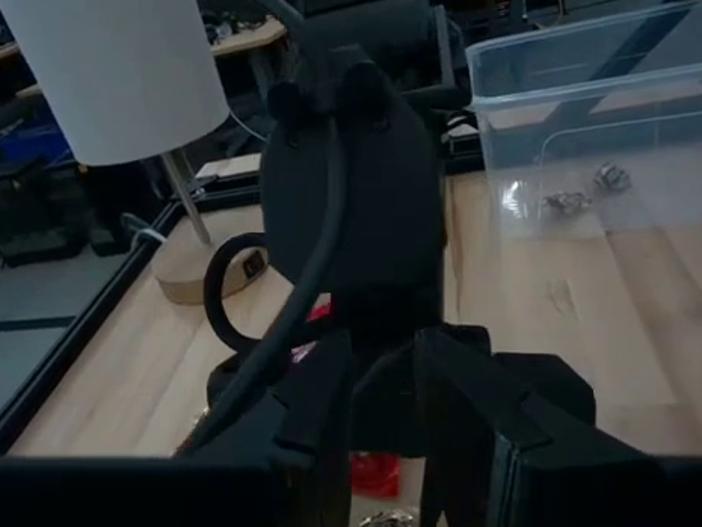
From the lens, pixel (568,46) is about 52.9 centimeters away.
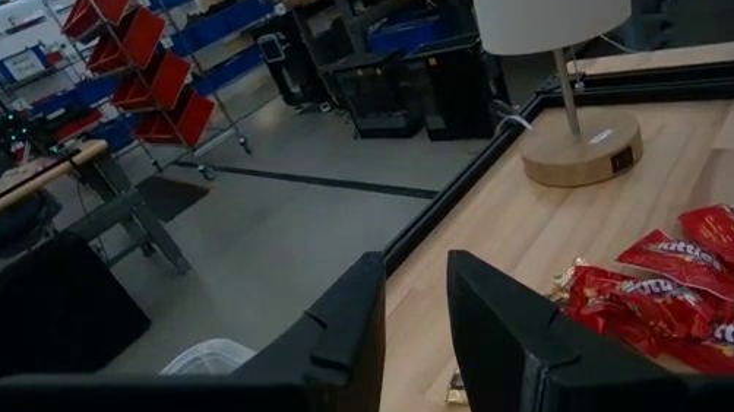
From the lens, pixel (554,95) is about 73.1 centimeters away.
